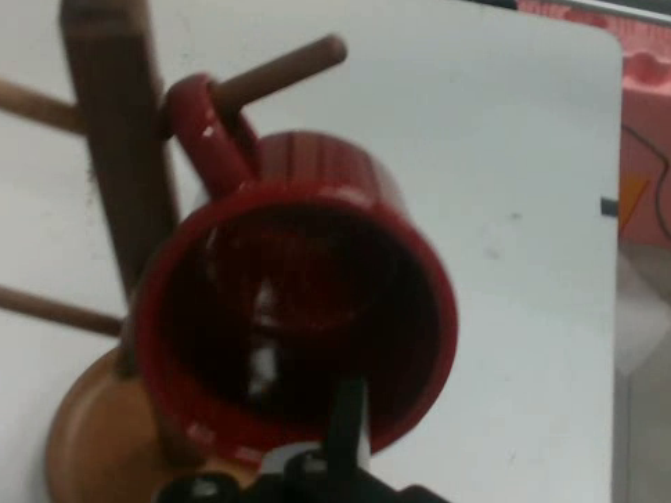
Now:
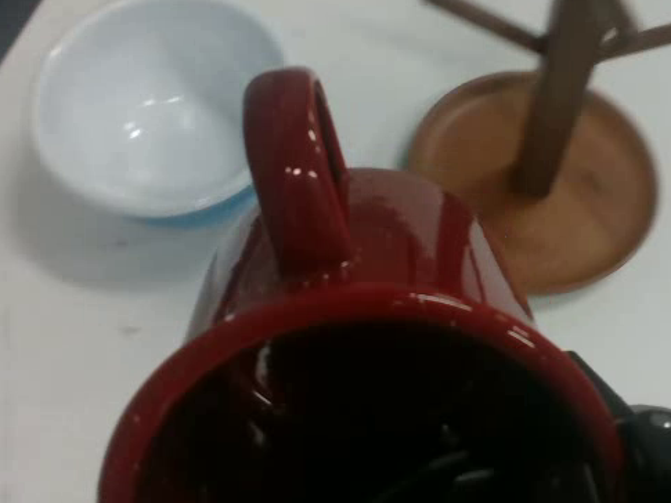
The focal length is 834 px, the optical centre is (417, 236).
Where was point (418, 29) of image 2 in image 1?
[88, 287]
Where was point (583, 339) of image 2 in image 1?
out of view
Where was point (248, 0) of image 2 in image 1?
out of view
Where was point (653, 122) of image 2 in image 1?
hidden
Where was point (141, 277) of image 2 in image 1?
out of view
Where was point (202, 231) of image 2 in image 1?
out of view
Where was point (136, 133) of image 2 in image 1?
out of view
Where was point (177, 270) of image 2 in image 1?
out of view
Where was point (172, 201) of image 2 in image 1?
out of view
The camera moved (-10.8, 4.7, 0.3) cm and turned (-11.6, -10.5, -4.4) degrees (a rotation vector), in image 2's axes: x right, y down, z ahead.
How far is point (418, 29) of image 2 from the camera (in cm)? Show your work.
In image 1: (88, 287)
Lens distortion: small
Without the rotation = (88, 287) rotated by (11.6, 10.5, 4.4) degrees = (256, 100)
Disparity in x = 256 − 418 = -162 px
Pixels from centre = 256 − 417 = -161 px
Depth = (focal length × move right − pixels from centre × move ahead) / disparity = (834 × (-10.8) − (-161) × 0.3) / (-162) = (-9007.2 − (-48.3)) / (-162) = -8958.9 / (-162) = 55.3 cm
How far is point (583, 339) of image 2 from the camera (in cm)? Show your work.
In image 1: out of view, so can't triangulate
Depth by eye ≈ 47.1 cm
